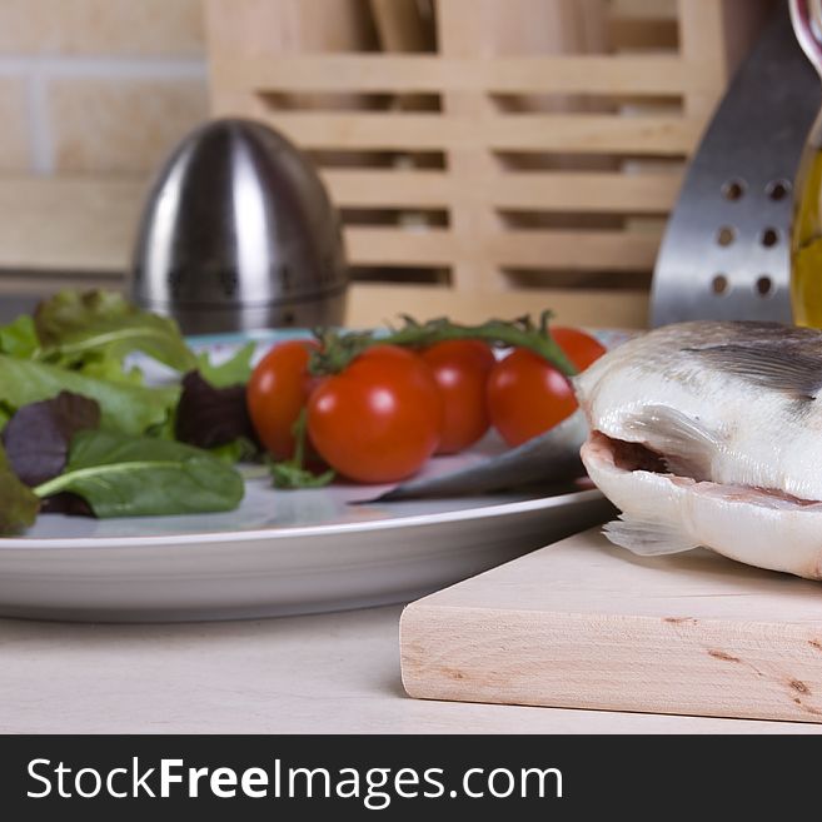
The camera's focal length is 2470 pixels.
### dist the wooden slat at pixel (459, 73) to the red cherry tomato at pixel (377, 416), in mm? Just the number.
282

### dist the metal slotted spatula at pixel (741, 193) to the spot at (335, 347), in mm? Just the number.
197

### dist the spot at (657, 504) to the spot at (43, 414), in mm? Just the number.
169

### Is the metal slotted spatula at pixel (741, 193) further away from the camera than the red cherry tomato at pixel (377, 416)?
Yes.

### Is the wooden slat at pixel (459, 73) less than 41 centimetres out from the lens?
No.

